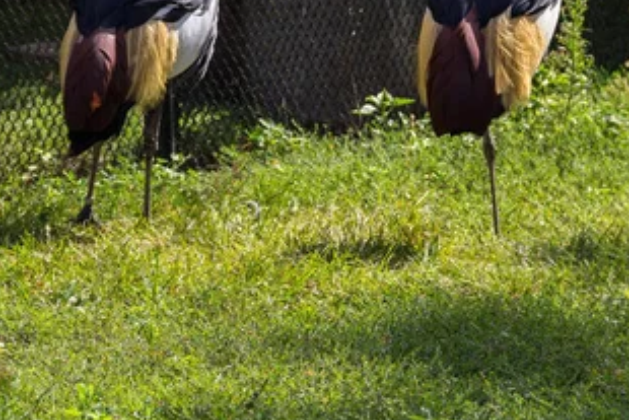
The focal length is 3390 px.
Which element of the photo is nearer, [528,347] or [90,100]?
[528,347]

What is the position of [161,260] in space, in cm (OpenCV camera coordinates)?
(-56, 19, 1248)

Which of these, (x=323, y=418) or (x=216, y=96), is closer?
(x=323, y=418)

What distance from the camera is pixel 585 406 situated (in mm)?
9838

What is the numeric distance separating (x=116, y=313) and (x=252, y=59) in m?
5.46

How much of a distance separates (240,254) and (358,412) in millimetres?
2919

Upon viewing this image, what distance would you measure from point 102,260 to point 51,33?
21.4ft

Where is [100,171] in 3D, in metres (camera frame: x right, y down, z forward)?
(-0.95, -0.17, 14.99)

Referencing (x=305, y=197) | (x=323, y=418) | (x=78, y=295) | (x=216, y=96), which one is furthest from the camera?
(x=216, y=96)

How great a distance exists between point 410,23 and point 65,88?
4.56 meters

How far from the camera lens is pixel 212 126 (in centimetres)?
1616

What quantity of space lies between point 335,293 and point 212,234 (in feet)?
4.12

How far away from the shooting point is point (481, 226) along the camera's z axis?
13.5 meters

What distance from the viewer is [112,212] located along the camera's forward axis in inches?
552

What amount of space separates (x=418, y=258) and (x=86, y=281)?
1.35 meters

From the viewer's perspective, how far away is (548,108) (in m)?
15.4

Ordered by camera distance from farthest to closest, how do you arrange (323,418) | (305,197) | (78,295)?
(305,197) > (78,295) > (323,418)

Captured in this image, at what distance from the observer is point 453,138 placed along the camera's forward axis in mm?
15493

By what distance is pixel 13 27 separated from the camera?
1845cm

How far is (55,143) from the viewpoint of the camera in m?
15.5

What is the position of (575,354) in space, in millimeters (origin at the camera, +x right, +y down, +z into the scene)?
(815, 450, 10609)

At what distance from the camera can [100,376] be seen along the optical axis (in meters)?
10.3

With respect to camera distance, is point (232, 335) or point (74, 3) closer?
point (232, 335)
